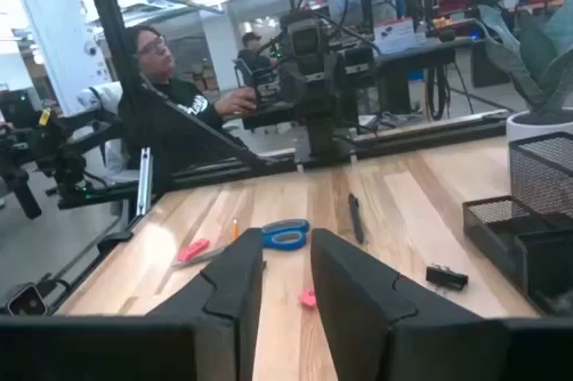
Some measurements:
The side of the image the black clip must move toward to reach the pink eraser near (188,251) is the left.
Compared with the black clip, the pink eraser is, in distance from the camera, farther.
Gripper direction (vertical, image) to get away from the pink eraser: up.
